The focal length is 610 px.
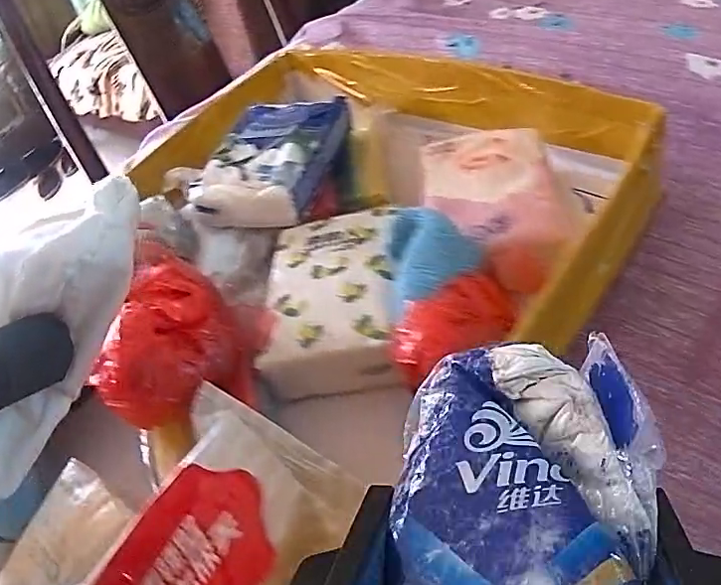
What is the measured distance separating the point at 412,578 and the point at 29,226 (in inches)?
4.95

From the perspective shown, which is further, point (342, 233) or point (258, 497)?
point (342, 233)

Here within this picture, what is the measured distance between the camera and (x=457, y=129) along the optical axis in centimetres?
30.6

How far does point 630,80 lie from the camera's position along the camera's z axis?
29.6 centimetres

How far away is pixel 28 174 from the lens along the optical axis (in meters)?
2.573

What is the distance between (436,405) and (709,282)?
15.0 centimetres

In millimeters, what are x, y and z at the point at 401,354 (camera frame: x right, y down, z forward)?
(12, 19, 187)

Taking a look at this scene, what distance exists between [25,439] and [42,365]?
0.075 ft

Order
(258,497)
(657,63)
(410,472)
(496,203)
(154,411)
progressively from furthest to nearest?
1. (657,63)
2. (496,203)
3. (154,411)
4. (258,497)
5. (410,472)

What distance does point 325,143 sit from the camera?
27.0 centimetres

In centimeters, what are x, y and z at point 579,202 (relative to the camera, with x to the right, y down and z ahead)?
(9.1, -3.9, 24.5)

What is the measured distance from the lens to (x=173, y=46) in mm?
821

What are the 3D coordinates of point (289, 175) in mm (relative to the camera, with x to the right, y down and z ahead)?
(-30, -48, 248)

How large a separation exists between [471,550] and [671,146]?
0.246 m

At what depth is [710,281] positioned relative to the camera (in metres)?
0.206

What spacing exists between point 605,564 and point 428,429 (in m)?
0.043

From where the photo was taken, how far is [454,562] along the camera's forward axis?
91mm

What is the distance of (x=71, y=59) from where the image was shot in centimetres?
222.5

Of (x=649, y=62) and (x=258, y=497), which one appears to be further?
(x=649, y=62)

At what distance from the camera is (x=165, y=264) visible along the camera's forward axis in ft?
0.714

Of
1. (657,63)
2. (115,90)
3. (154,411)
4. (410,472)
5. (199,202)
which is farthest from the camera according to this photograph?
(115,90)

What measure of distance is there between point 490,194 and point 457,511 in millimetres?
159

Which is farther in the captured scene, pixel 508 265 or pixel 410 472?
pixel 508 265
